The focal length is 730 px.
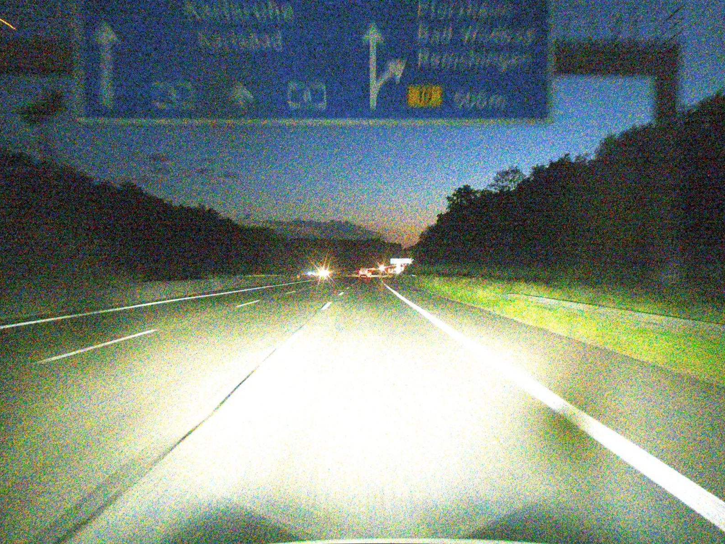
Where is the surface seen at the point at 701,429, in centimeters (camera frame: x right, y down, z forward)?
(341, 151, 729)

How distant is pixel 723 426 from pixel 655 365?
5176 millimetres

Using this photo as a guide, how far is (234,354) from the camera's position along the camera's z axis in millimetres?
13204

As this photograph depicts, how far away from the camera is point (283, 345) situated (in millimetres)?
14928

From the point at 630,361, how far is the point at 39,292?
17.5m

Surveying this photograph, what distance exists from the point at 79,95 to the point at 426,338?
11925mm

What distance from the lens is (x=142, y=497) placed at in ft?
16.1

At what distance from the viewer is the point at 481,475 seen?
5483 mm

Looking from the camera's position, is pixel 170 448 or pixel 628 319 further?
pixel 628 319

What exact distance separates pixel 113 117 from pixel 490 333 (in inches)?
471

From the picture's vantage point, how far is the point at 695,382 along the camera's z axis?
10494 millimetres

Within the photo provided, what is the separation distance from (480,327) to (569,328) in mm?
2792

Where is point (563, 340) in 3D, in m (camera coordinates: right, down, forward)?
(4.73, 1.53, 17.16)

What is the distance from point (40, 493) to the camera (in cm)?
497

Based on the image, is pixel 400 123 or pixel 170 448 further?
pixel 400 123

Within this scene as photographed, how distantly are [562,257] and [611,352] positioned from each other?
20.9 meters

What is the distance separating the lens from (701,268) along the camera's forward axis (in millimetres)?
22787

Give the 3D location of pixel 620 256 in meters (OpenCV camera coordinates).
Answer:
(10.17, -0.59, 28.64)

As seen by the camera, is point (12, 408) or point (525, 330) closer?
point (12, 408)

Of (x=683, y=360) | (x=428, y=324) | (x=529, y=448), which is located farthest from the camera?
(x=428, y=324)

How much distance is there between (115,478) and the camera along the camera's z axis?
5289 mm

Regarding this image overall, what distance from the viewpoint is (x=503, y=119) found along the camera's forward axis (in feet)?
68.1

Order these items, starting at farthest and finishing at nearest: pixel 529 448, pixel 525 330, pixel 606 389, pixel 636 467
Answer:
pixel 525 330 → pixel 606 389 → pixel 529 448 → pixel 636 467
